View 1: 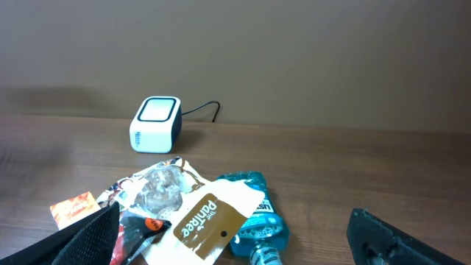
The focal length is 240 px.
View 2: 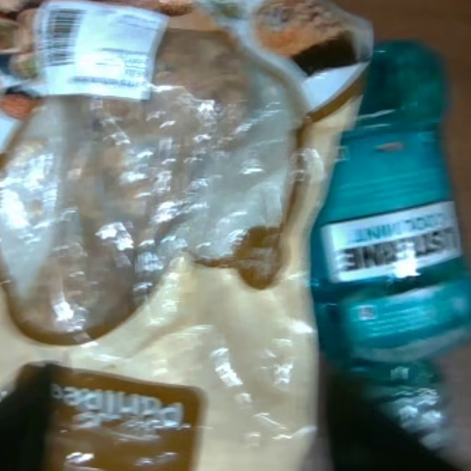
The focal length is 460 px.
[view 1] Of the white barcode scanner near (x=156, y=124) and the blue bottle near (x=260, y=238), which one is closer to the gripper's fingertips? The blue bottle
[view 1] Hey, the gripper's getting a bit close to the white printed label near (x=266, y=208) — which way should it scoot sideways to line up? Right
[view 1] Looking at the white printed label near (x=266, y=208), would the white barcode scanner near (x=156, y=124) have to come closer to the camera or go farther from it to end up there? Closer
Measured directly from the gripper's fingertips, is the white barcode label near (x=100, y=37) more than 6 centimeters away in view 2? Yes
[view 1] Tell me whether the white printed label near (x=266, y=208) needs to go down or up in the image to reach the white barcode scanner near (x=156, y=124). Up
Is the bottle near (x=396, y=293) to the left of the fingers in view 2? No
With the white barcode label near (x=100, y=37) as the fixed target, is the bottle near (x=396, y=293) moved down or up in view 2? Up
